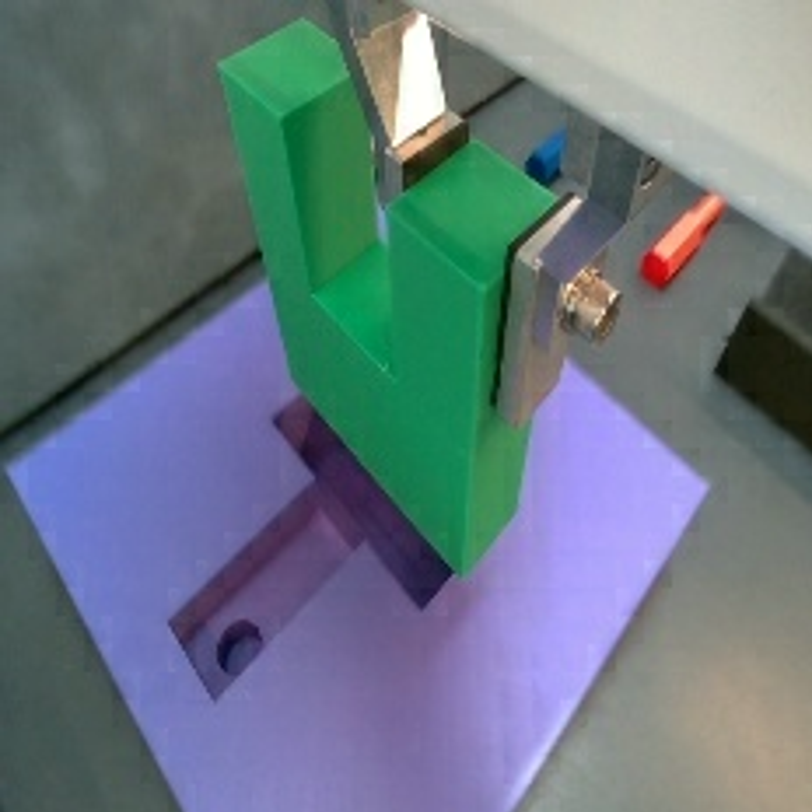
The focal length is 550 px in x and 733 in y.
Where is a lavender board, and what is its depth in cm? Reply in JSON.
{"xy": [379, 743], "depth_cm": 20.0}
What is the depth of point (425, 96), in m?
0.134
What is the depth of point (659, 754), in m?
0.256
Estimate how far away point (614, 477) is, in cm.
25.9
